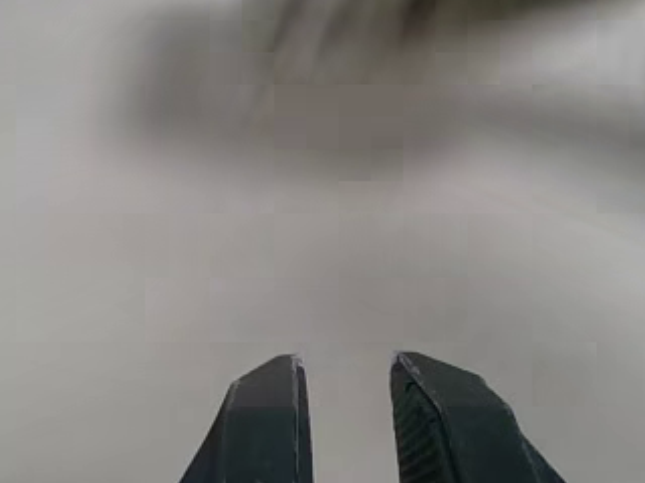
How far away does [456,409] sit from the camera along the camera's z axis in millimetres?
78

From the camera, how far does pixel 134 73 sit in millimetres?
338

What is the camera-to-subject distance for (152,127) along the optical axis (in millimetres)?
304

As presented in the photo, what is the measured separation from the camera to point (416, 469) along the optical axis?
8.2cm

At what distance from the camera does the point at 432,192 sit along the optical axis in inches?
11.66

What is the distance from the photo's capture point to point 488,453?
0.07 meters

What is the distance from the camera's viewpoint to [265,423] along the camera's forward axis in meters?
0.08

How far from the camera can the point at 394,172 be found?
0.995ft
